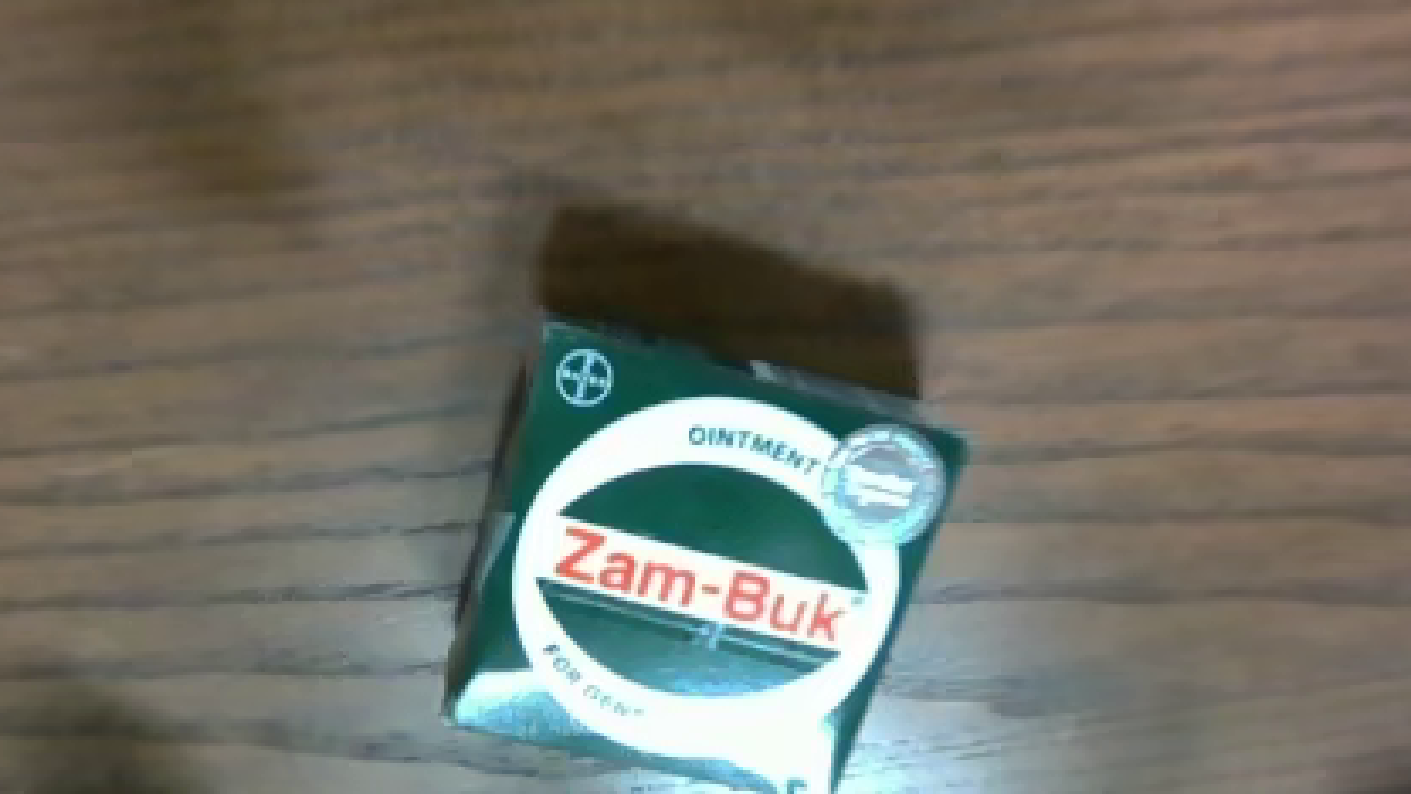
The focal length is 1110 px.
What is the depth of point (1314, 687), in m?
0.193
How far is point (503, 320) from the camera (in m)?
0.172
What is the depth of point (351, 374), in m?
0.176
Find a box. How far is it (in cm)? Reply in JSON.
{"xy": [720, 490], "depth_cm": 15.3}
